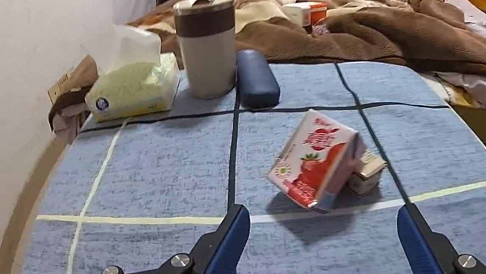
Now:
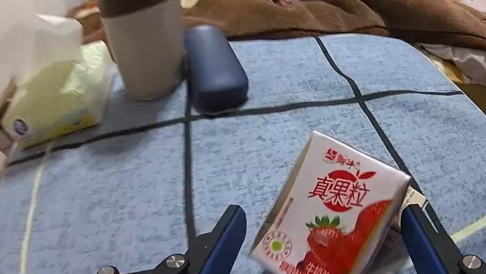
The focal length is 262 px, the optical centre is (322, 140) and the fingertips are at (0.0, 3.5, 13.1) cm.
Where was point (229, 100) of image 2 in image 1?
[266, 102]
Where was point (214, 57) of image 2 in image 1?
[256, 73]
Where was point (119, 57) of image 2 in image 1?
[188, 66]
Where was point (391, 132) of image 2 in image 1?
[378, 129]
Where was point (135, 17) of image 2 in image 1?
[203, 39]
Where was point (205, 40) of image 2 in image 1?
[250, 60]
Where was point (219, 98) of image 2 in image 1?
[258, 100]
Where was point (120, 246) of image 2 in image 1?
[181, 179]
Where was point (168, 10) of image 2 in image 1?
[226, 37]
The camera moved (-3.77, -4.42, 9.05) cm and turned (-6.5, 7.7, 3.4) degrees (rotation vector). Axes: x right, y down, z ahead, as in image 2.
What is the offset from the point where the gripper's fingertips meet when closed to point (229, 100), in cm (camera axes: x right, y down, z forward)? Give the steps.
Match in image 1: (266, 102)
Lens distortion: too large to triangulate
Depth ≈ 21.3 cm
Right of the camera ≈ -7.9 cm
Down from the camera ≈ -3.4 cm
Offset = (right, down, depth) - fingertips = (-7.9, -3.4, 21.3) - (0.0, 3.5, 13.1) = (-7.9, -6.9, 8.2) cm
Between the fingers? no
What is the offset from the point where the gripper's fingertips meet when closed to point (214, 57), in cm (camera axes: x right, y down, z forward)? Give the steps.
Match in image 1: (256, 73)
Lens distortion: too large to triangulate
Depth ≈ 23.2 cm
Right of the camera ≈ -10.5 cm
Down from the camera ≈ -8.1 cm
Offset = (right, down, depth) - fingertips = (-10.5, -8.1, 23.2) - (0.0, 3.5, 13.1) = (-10.5, -11.6, 10.1) cm
Between the fingers? no
